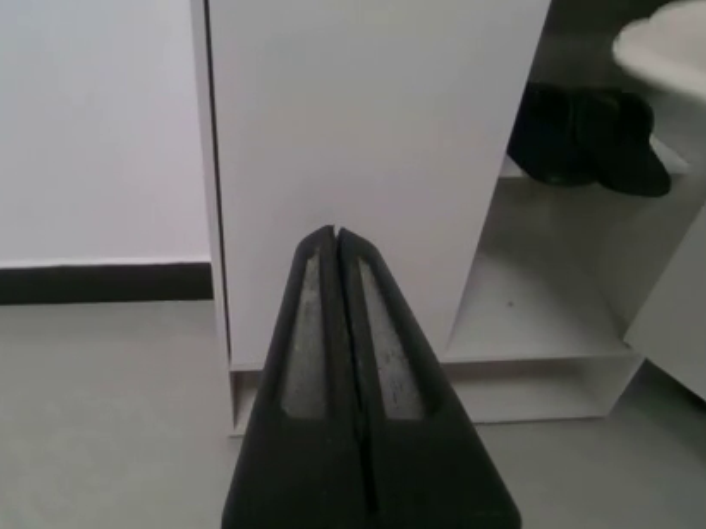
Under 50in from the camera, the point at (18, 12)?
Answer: Yep
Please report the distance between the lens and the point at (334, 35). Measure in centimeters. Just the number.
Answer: 38.2
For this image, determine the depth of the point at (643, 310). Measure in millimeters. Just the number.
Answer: 653
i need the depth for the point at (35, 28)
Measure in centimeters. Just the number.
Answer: 57.8
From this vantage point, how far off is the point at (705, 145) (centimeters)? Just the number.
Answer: 58.2
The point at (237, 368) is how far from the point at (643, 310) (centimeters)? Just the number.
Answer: 44.7
